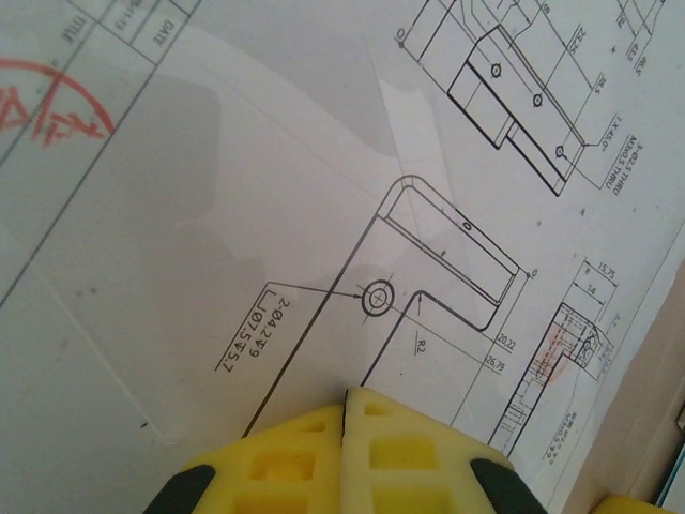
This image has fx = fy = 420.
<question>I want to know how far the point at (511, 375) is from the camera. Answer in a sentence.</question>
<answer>As far as I can tell, the point at (511, 375) is 11.6 cm from the camera.</answer>
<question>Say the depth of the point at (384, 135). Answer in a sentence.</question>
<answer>The distance from the camera to the point at (384, 135) is 8.7 cm.</answer>
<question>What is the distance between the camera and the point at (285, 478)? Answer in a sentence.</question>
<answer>From the viewpoint of this photo, the point at (285, 478) is 7.1 cm away.</answer>
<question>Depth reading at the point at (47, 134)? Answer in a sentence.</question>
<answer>Seen from the camera, the point at (47, 134) lies at a depth of 6.4 cm.</answer>
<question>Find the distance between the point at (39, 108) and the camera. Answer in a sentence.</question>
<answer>The distance between the lens and the point at (39, 108) is 6.3 cm.</answer>
